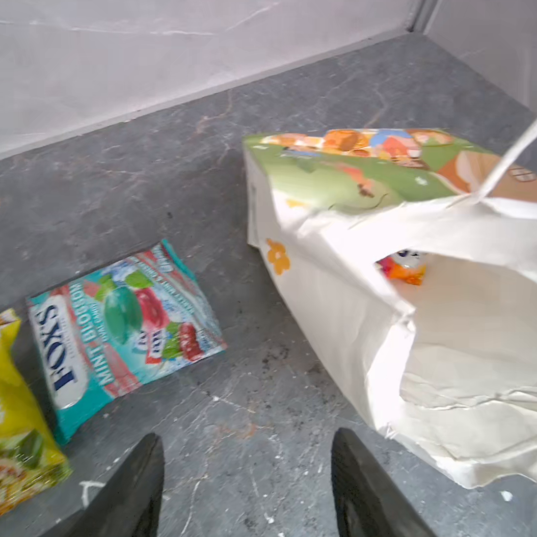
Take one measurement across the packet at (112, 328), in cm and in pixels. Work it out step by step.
Actual size ≈ 11.2 cm
Edges: (86, 274), (140, 386)
Size in pixels = √((140 - 86)² + (386 - 274)²) = 124 px
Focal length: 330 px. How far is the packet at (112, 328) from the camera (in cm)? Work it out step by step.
Distance = focal length × actual size / size in pixels = 330 × 11.2 / 124 = 29.8 cm
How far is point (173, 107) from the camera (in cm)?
48.0
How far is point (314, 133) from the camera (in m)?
0.473
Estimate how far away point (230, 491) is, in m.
0.257
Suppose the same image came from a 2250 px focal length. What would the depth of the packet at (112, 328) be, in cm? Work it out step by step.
Distance = focal length × actual size / size in pixels = 2250 × 11.2 / 124 = 203.2 cm
